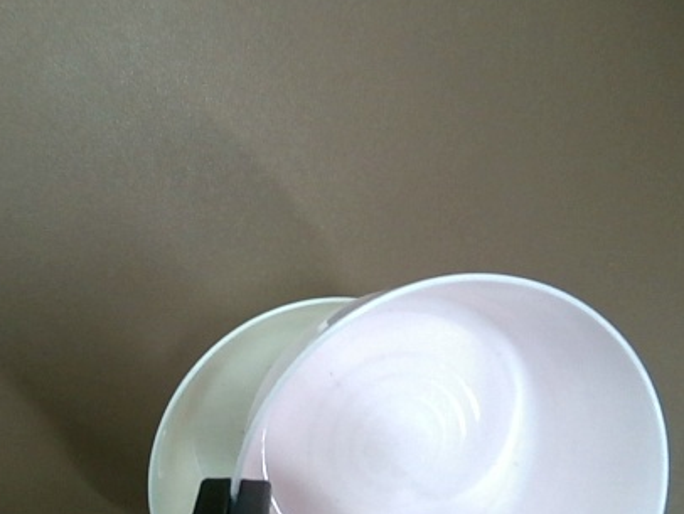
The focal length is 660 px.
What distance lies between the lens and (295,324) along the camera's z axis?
245mm

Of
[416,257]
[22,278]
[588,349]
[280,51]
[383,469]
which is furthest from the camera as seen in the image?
[416,257]

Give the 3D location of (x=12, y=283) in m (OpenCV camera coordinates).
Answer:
(-0.118, 0.010, 0.223)

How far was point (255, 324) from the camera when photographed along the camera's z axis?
24.2 cm

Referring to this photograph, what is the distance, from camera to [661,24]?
0.958ft

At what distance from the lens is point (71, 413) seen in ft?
0.757

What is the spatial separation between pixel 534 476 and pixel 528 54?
0.546 ft

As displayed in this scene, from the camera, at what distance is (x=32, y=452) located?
227 millimetres

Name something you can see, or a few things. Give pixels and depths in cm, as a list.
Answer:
- pink bowl (472,450): 20.6 cm
- white bowl (211,417): 23.6 cm

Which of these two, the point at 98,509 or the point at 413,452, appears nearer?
the point at 413,452

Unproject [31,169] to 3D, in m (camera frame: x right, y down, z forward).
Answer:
(-0.111, -0.031, 0.223)

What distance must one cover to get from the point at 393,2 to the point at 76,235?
0.150 meters

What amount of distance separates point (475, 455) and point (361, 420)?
39mm

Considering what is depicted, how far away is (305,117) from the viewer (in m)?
0.251

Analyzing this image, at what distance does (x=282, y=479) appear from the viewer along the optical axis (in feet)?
0.644

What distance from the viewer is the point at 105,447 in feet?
0.771

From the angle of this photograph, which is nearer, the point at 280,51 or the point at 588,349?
the point at 588,349

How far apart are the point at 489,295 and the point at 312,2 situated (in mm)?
135
